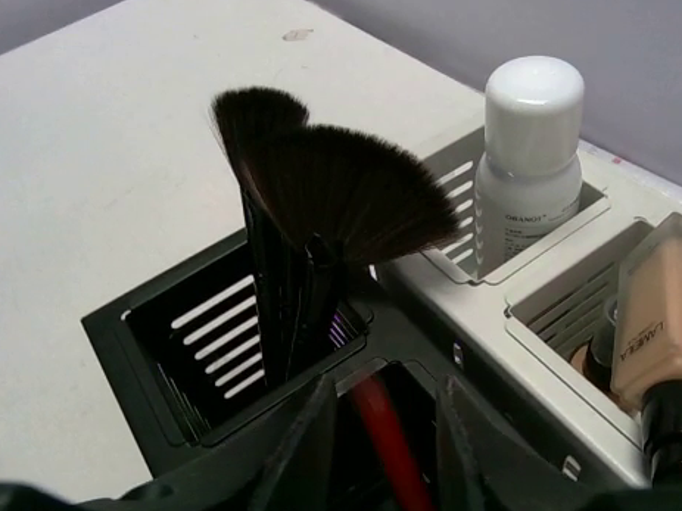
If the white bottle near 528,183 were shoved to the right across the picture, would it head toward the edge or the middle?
the edge

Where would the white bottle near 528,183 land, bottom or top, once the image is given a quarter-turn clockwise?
bottom

